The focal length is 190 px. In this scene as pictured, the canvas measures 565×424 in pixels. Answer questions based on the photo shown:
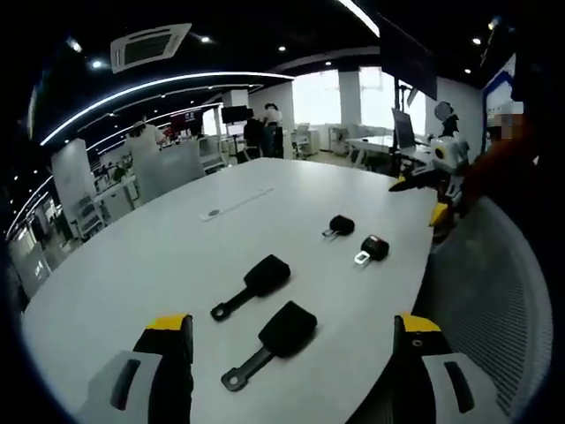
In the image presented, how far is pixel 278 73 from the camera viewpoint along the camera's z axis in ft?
13.17

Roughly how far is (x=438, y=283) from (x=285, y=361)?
26.9 centimetres

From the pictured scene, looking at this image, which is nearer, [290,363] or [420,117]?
[290,363]

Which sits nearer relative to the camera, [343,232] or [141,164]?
[343,232]

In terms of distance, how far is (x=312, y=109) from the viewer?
14.307 feet

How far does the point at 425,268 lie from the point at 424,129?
4.15 metres

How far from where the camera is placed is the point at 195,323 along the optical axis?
0.23m

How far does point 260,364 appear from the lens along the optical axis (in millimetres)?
186

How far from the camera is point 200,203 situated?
575 millimetres

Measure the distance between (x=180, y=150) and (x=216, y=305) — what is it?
3.225ft

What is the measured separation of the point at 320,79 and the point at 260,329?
5.41 m

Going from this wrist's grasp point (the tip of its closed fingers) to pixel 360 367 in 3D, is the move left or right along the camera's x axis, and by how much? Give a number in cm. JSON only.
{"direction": "right", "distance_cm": 8.4}

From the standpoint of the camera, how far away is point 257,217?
1.558 ft

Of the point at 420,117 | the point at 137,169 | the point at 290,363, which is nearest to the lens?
the point at 290,363

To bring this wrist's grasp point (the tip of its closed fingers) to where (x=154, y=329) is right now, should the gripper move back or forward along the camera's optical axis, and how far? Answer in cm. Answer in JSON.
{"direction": "back", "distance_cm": 4.7}

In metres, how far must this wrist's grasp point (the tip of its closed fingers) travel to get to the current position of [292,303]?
0.13

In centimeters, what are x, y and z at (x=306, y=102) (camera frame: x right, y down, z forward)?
(44.5, -338.1, 434.7)

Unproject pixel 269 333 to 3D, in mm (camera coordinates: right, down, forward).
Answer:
(-26, 134, 204)

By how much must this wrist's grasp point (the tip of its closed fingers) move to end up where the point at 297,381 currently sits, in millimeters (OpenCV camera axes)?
(4, 129, 52)

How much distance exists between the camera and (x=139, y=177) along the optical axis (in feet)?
2.54

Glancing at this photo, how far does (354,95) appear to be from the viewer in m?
3.50

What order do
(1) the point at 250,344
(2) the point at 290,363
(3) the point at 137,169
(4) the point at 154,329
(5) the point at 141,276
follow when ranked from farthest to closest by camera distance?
(3) the point at 137,169 → (5) the point at 141,276 → (1) the point at 250,344 → (2) the point at 290,363 → (4) the point at 154,329

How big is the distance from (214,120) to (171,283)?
5.83 m

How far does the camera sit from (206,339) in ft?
0.70

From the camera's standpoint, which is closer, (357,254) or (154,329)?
(154,329)

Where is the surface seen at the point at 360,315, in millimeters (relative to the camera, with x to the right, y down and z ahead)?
(102, 132, 236)

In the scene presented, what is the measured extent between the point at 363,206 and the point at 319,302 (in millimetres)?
323
